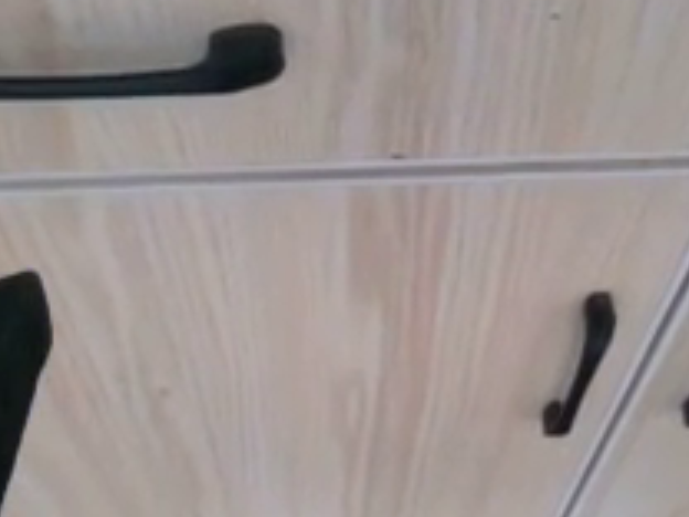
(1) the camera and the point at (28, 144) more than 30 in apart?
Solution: nope
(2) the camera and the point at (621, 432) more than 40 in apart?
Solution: nope
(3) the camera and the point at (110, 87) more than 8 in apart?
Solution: yep
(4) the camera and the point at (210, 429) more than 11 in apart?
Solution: yep
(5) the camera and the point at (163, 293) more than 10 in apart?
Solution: yep
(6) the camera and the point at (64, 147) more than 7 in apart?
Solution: yep
